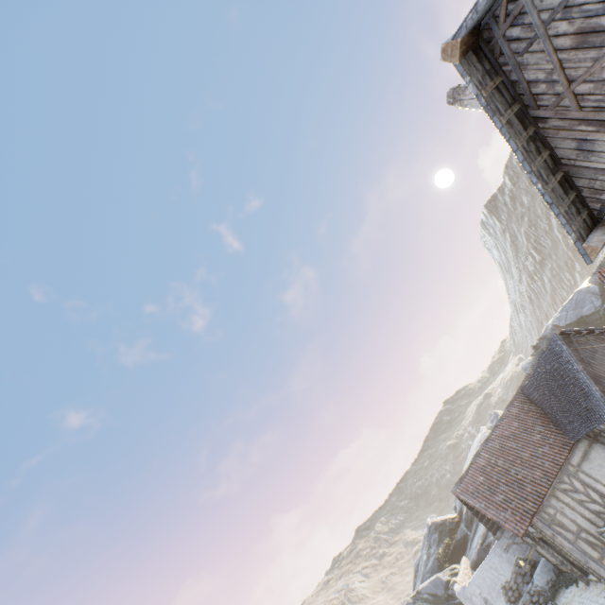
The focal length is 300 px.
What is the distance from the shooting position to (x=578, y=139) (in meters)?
5.12

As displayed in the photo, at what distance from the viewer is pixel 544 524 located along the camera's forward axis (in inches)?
541

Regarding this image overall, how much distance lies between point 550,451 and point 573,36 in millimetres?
18272

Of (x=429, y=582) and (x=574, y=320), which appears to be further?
(x=574, y=320)

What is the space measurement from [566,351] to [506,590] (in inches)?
578

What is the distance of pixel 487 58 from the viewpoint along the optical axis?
5.18 meters

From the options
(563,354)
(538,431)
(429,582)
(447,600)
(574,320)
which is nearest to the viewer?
(563,354)

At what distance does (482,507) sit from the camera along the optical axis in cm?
1580

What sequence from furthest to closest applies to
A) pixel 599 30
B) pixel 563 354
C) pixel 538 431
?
pixel 538 431 → pixel 563 354 → pixel 599 30

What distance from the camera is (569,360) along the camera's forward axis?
539 inches

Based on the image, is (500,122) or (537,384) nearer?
(500,122)

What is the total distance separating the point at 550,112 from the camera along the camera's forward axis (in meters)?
5.11

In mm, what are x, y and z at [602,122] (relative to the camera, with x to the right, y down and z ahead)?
(4732, -2839, 4770)

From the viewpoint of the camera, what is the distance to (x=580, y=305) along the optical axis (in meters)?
28.3

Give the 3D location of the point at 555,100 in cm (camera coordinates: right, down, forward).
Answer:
(415, -331, 496)

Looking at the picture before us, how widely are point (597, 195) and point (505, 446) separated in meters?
17.1

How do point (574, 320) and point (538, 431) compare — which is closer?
point (538, 431)

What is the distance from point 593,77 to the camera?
450cm

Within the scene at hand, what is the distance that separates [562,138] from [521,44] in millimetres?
1688

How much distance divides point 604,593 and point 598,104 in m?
18.4

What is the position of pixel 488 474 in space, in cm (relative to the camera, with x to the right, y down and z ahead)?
(1041, 962, 1695)

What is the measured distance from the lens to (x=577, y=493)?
46.0ft

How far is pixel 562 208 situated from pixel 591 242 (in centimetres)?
84
